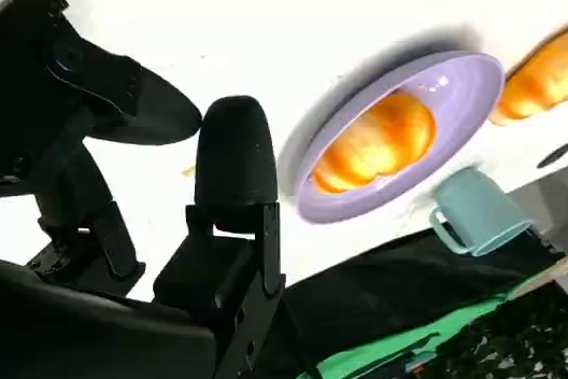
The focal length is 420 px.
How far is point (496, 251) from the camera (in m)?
1.062
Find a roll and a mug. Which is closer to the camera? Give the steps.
Roll: pixel (375, 140), depth ≈ 30.6 cm
Mug: pixel (479, 215), depth ≈ 50.8 cm
Comparison: 30.6 < 50.8
Closer: roll
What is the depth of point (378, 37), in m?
0.266
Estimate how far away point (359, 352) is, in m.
0.974
